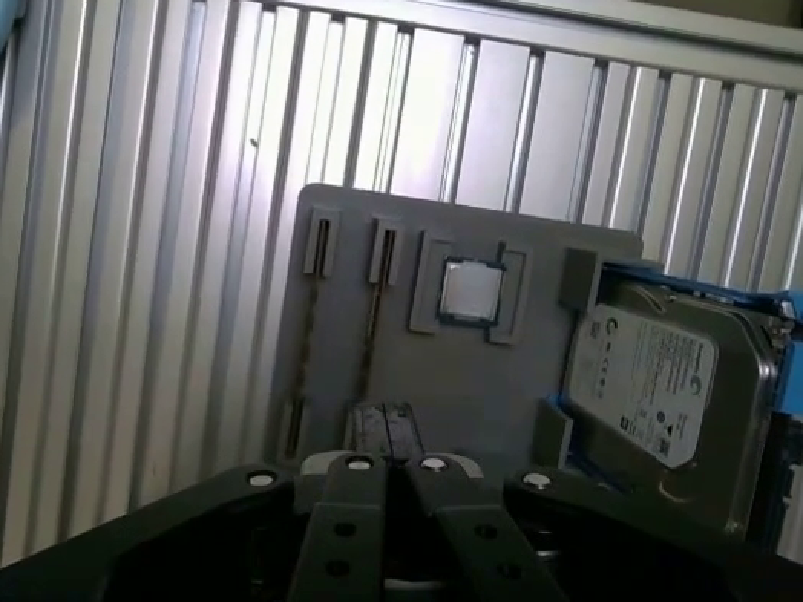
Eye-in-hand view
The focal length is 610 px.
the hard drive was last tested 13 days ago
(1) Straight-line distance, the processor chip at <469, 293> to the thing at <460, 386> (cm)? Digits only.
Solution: 5.9
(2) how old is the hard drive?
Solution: can't tell from the photo
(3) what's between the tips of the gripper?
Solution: looks like a small grayish block
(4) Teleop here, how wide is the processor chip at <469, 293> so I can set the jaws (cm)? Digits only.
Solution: 3.4
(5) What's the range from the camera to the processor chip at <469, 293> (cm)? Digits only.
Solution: 34.4
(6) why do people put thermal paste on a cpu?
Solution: it fills tiny gaps so heat moves better from the cpu to the cooler.
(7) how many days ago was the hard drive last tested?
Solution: it was last tested 13 days ago.
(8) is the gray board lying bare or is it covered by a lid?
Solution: bare, no lid on it
